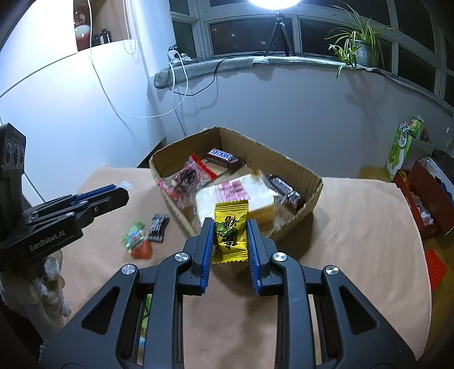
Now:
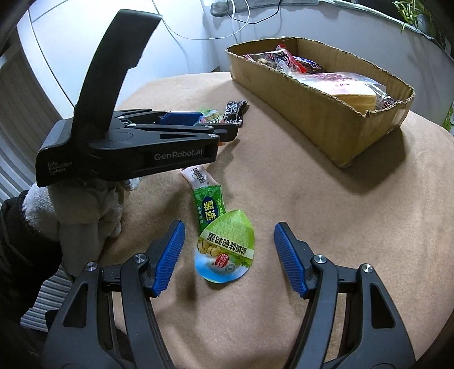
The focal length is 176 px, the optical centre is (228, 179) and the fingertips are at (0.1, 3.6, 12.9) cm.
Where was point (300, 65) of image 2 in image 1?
[212, 171]
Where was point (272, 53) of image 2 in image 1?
[181, 174]
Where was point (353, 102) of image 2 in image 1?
[252, 216]
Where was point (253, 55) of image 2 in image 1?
[165, 179]
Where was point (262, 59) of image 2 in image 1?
[173, 182]
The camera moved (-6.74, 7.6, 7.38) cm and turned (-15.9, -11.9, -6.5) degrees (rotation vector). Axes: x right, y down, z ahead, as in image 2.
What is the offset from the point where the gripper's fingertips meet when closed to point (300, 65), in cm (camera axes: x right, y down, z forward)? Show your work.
Same point in image 1: (212, 171)
Lens distortion: too large to triangulate
Estimated depth ≈ 19.9 cm
Right of the camera ≈ 10.5 cm
Down from the camera ≈ -16.5 cm
From the fingertips = (right, down, depth) − fingertips = (10.5, -16.5, 19.9) − (0.1, 3.6, 12.9) = (10.4, -20.1, 7.0) cm
Between the fingers? no
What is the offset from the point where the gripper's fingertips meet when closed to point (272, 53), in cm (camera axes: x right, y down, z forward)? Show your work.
Same point in image 1: (181, 174)
Lens distortion: too large to triangulate
Estimated depth ≈ 17.6 cm
Right of the camera ≈ 5.7 cm
Down from the camera ≈ -16.0 cm
From the fingertips = (right, down, depth) − fingertips = (5.7, -16.0, 17.6) − (0.1, 3.6, 12.9) = (5.6, -19.6, 4.7) cm
Between the fingers? no
